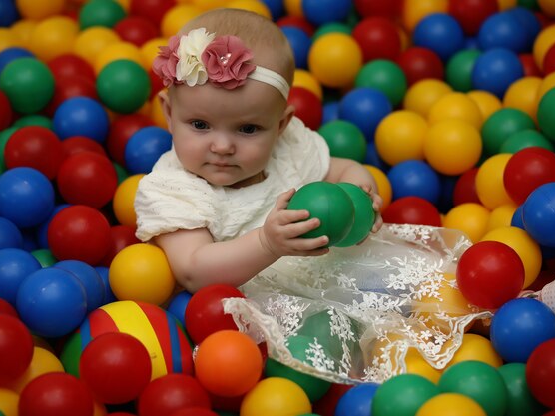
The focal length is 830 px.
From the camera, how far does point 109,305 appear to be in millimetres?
1760

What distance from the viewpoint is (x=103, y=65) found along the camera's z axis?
2.65m

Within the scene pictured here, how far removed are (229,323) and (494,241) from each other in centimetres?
60

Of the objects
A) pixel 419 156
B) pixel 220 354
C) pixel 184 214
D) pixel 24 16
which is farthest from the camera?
pixel 24 16

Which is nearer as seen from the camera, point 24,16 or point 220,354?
point 220,354

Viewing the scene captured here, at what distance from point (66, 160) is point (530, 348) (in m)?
1.28

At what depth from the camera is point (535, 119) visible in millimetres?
2427

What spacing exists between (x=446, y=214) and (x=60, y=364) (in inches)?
47.3

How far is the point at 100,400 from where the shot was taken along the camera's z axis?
156cm

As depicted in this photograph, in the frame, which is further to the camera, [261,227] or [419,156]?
[419,156]

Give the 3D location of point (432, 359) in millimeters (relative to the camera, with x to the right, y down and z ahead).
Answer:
(310, 303, 1656)

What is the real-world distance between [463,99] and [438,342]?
0.99 m

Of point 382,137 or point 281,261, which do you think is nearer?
point 281,261

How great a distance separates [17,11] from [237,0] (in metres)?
0.86

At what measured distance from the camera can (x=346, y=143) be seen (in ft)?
7.83

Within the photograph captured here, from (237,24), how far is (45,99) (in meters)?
0.86

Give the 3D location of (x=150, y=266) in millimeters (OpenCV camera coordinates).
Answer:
(-284, 131, 1854)

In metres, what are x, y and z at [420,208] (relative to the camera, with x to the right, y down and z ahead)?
(0.38, 0.00, 2.18)

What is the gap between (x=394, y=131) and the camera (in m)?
2.43

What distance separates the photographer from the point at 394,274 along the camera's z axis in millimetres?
1873

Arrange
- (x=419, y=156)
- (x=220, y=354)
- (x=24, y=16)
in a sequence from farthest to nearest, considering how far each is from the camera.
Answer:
(x=24, y=16) > (x=419, y=156) > (x=220, y=354)

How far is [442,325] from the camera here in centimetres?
176

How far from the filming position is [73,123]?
2.37 m
